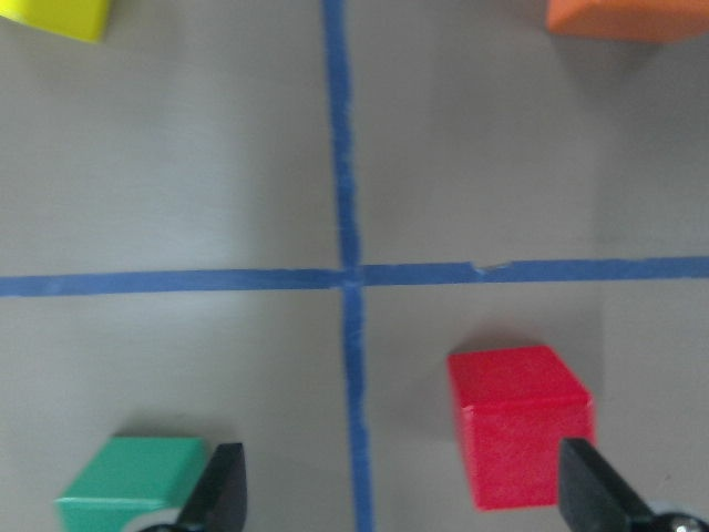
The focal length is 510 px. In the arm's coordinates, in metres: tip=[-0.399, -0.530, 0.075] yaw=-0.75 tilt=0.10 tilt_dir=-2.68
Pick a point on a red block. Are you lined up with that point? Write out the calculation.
Red block: pixel (521, 401)
Going straight down, the gripper lands at: (391, 354)
Gap right in the picture ≈ 0.049 m
Gap up in the picture ≈ -0.002 m
Picture right, in the arm's axes = (cos(yaw), sin(yaw)) = (cos(-0.75), sin(-0.75)) = (0.732, -0.682)
Picture up, in the arm's axes = (-sin(yaw), cos(yaw)) = (0.682, 0.732)
Move = gap right × picture right + gap up × picture up = 0.049 × (0.732, -0.682) + (-0.002) × (0.682, 0.732) = (0.035, -0.035) m
Goal = tip + move = (-0.399, -0.530) + (0.035, -0.035) = (-0.364, -0.565) m
Distance to move = √(0.035² + (-0.035)²) = 0.049 m
Lined up (within 0.02 m)? 0.049 ≥ 0.02, so no
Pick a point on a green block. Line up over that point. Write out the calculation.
Green block: pixel (136, 477)
Going straight down, the gripper lands at: (391, 354)
Gap right in the picture ≈ -0.113 m
Gap up in the picture ≈ -0.045 m
Picture right, in the arm's axes = (cos(yaw), sin(yaw)) = (cos(-0.75), sin(-0.75)) = (0.732, -0.682)
Picture up, in the arm's axes = (-sin(yaw), cos(yaw)) = (0.682, 0.732)
Move = gap right × picture right + gap up × picture up = -0.113 × (0.732, -0.682) + (-0.045) × (0.682, 0.732) = (-0.113, 0.044) m
Goal = tip + move = (-0.399, -0.530) + (-0.113, 0.044) = (-0.512, -0.486) m
Distance to move = √((-0.113)² + 0.044²) = 0.121 m
Lined up to begin with (within 0.02 m)? 0.121 ≥ 0.02, so no
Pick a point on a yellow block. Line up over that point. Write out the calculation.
Yellow block: pixel (78, 19)
Going straight down, the gripper lands at: (391, 354)
Gap right in the picture ≈ -0.117 m
Gap up in the picture ≈ 0.144 m
Picture right, in the arm's axes = (cos(yaw), sin(yaw)) = (cos(-0.75), sin(-0.75)) = (0.732, -0.682)
Picture up, in the arm's axes = (-sin(yaw), cos(yaw)) = (0.682, 0.732)
Move = gap right × picture right + gap up × picture up = -0.117 × (0.732, -0.682) + 0.144 × (0.682, 0.732) = (0.013, 0.185) m
Goal = tip + move = (-0.399, -0.530) + (0.013, 0.185) = (-0.386, -0.345) m
Distance to move = √(0.013² + 0.185²) = 0.185 m
Lined up to begin with (within 0.02 m)? 0.185 ≥ 0.02, so no
